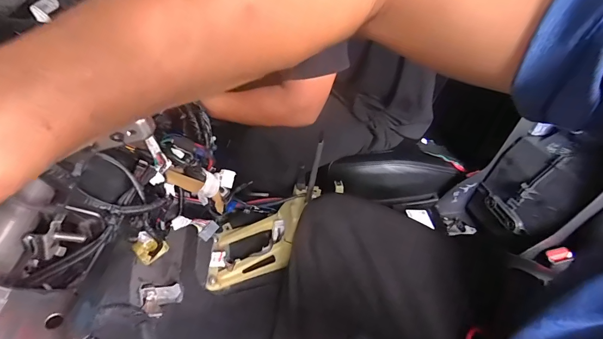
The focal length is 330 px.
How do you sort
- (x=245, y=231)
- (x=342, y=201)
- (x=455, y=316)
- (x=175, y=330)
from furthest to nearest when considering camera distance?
(x=245, y=231) → (x=175, y=330) → (x=342, y=201) → (x=455, y=316)

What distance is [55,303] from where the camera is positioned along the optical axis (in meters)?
0.238

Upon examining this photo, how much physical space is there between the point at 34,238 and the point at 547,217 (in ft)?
2.865

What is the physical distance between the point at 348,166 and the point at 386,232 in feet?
1.180

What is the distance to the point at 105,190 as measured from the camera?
18.08 inches

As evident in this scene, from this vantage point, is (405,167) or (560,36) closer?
(560,36)

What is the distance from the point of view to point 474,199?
88.6cm

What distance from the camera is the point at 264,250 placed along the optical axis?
683mm

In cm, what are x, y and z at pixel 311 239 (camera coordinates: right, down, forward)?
(1.6, 11.4, 53.2)

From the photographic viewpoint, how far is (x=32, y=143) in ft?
0.398

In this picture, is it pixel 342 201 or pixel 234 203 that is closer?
pixel 342 201

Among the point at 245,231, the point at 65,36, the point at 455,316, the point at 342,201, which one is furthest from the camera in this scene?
the point at 245,231

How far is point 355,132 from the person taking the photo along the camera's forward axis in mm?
828

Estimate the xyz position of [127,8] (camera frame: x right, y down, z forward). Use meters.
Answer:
(-0.072, -0.067, 0.136)

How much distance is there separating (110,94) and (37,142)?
32mm

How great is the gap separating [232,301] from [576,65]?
634mm

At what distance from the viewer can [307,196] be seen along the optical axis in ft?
2.188

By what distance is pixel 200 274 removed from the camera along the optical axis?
0.643m

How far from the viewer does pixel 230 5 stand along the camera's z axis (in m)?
0.151

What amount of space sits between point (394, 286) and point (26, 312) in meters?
0.384

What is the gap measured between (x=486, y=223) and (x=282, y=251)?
1.834 feet

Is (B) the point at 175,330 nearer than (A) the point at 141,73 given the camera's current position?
No

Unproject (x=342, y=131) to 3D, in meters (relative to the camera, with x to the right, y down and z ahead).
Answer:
(0.102, -0.097, 0.826)
